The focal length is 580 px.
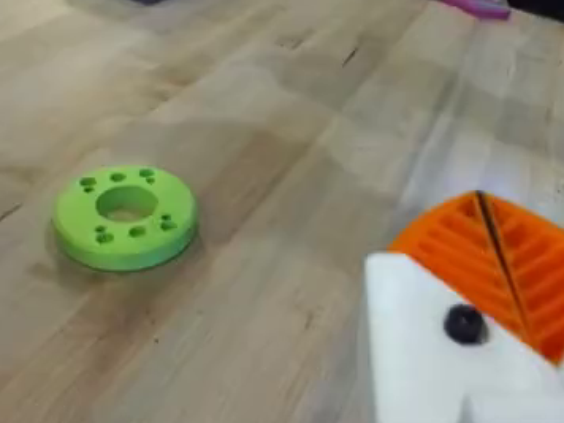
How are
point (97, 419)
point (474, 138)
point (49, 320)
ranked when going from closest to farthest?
point (97, 419) < point (49, 320) < point (474, 138)

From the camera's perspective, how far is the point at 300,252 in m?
0.403

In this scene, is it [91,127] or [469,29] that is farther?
[469,29]

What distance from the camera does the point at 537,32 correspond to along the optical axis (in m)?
0.798

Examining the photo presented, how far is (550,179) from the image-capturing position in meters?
0.510

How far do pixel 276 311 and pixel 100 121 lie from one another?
242 millimetres

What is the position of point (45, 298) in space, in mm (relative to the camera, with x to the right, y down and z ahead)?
(-137, 50, 353)

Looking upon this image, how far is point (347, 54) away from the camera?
656mm

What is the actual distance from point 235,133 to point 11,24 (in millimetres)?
282

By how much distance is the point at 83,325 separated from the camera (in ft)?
1.118

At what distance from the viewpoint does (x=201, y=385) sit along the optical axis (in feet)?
1.046

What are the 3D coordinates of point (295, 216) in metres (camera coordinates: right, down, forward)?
(0.011, 0.003, 0.432)

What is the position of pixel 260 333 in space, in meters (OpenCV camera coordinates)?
(-0.012, 0.072, 0.349)

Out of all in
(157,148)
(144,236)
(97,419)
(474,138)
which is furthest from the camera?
(474,138)

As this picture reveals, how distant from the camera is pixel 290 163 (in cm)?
48.3

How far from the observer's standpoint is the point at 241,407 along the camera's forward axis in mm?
311

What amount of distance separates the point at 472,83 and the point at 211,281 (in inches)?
16.65

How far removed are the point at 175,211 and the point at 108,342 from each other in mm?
97

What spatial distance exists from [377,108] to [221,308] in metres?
0.297

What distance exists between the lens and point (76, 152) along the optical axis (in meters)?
0.461

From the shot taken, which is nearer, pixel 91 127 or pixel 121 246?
pixel 121 246

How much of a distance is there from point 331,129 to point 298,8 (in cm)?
28.6
